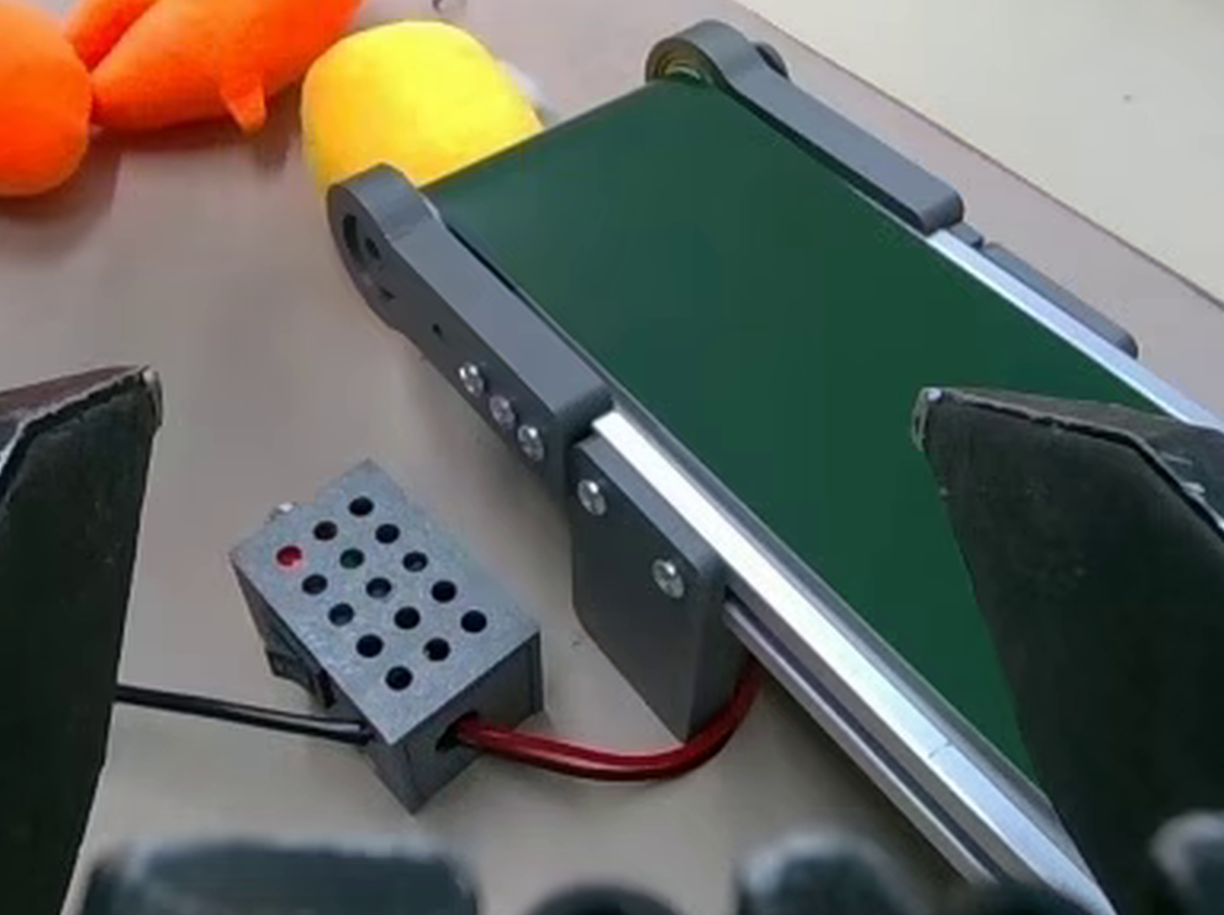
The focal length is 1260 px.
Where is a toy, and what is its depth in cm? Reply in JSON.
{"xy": [224, 7], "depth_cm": 40.0}
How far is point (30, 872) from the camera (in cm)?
7.0
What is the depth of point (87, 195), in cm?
40.0
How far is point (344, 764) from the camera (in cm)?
26.4
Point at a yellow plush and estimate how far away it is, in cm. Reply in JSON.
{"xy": [414, 96], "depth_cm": 35.7}
